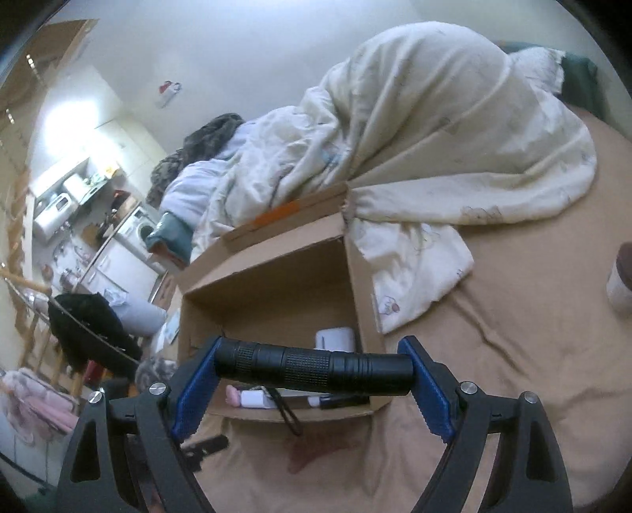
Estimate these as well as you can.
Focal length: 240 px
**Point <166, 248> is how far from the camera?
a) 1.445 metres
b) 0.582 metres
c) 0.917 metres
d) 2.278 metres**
b)

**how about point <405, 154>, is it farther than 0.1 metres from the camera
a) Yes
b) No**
a)

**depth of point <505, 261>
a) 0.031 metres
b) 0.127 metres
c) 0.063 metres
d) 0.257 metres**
d)

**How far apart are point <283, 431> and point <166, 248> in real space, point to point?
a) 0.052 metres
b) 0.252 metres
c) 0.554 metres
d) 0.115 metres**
c)

